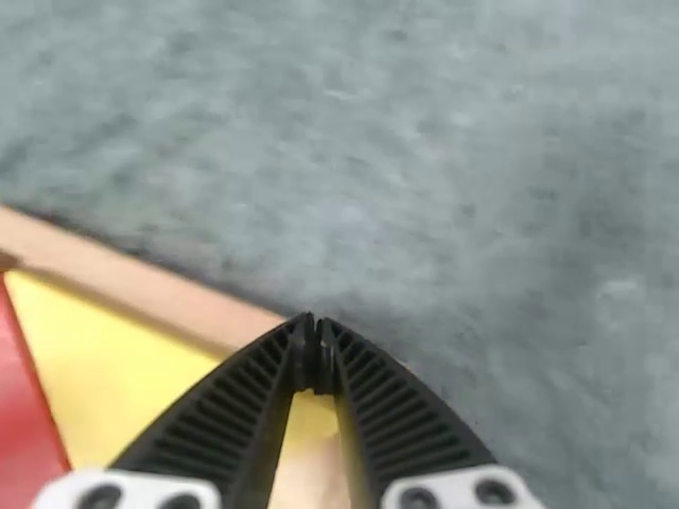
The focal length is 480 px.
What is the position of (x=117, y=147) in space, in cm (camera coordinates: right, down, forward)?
(-6.1, -2.9, 13.7)

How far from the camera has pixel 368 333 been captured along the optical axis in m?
0.141

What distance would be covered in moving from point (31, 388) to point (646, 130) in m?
0.191

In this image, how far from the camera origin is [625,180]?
15.0cm

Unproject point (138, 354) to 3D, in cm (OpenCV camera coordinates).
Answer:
(-5.0, 2.7, 12.5)

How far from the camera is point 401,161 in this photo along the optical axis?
145 millimetres

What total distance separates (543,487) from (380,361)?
0.255 ft

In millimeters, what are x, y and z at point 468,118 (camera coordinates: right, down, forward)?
(41, -40, 147)

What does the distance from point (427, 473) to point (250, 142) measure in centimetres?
10.0

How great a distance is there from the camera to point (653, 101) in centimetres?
15.3

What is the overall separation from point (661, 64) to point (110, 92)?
0.170 metres

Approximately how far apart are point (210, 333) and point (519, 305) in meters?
0.090

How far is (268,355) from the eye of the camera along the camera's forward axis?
11.0 centimetres

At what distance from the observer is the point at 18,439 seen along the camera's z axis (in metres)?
0.121

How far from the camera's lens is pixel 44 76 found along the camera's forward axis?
5.35 inches

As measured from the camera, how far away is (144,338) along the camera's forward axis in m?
0.125

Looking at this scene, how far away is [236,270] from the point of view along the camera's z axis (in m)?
0.138

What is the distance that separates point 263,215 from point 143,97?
4.8 centimetres
